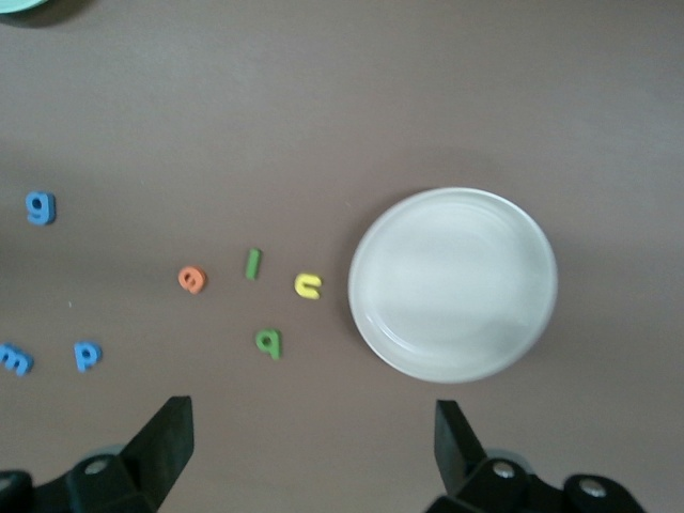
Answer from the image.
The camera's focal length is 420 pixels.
Input: Determine whether point (130, 181) is positioned at a distance of less than 60 cm from the camera. (yes/no)
Output: yes
Input: From where the camera stands, is point (593, 433) or point (572, 133) closer?
Output: point (572, 133)
Input: Assess if point (177, 98) is at a larger distance from the camera than point (91, 480). (yes/no)
Output: yes
Input: Give me the range from the camera to point (508, 401).
Output: 45.5 cm
